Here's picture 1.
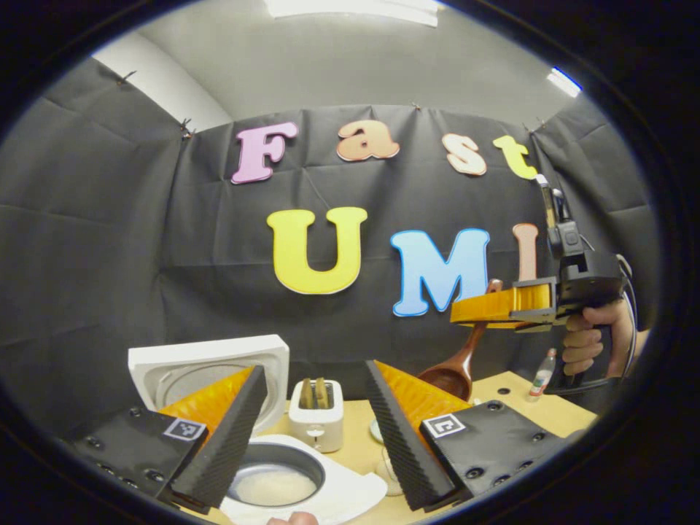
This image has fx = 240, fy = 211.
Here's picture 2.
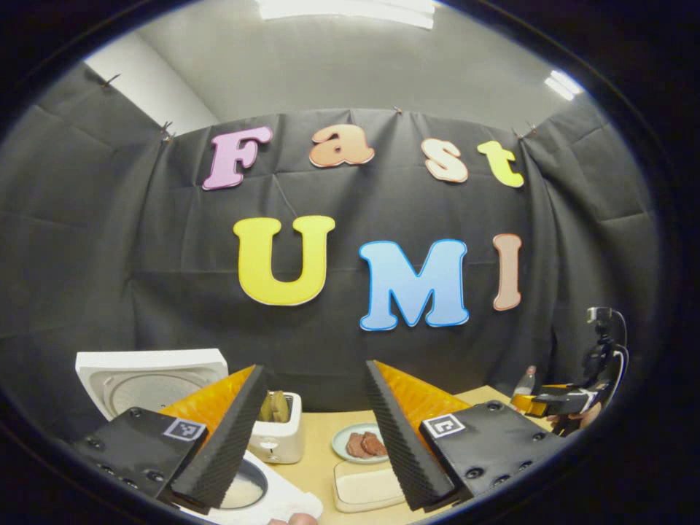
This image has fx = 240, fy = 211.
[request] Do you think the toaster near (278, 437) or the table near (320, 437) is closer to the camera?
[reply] The toaster
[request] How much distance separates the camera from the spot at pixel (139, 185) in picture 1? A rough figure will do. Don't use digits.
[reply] Sixty-one centimetres
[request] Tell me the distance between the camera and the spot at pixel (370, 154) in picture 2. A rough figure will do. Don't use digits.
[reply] Eighty-two centimetres
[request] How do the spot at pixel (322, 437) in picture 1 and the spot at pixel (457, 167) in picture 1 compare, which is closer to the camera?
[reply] The spot at pixel (322, 437) in picture 1
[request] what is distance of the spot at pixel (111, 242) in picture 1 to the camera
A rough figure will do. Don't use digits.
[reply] Forty-nine centimetres
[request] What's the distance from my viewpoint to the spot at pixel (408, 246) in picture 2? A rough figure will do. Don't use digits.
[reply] Seventy-six centimetres
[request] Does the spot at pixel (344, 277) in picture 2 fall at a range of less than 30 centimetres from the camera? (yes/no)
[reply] No
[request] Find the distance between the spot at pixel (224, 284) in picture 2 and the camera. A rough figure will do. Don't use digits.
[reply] Seventy centimetres
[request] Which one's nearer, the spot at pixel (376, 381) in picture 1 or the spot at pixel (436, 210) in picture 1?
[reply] The spot at pixel (376, 381) in picture 1
